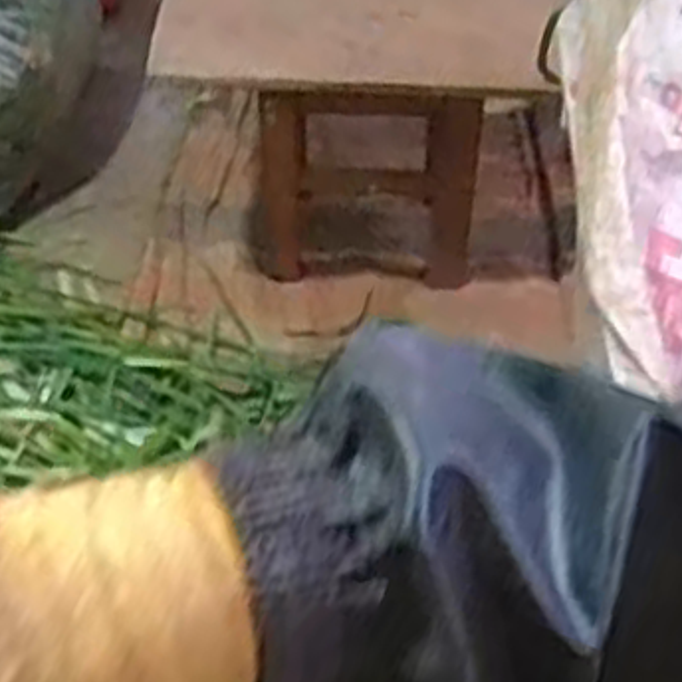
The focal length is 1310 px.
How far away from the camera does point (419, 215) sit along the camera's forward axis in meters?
1.38

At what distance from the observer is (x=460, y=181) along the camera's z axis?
1366 mm

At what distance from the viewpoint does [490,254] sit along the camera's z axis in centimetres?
138.5

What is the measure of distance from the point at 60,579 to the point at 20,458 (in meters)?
0.91

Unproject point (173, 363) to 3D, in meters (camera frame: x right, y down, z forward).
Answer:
(-0.157, 0.021, 1.224)

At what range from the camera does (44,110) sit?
1441 mm

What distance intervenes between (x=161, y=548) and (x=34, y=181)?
1366mm

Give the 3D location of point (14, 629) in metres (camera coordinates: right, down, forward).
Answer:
(-0.057, 0.051, 0.231)

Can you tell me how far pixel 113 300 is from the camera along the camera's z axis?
1342 mm

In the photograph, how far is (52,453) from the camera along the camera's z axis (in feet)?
3.71

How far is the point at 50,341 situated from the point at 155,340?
0.10m

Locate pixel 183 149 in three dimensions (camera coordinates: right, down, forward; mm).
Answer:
(-196, -238, 1614)

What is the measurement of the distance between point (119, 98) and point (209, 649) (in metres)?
1.54

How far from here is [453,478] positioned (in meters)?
0.24

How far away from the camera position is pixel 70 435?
1134 millimetres

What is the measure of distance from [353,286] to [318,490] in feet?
3.63

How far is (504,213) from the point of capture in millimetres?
1423
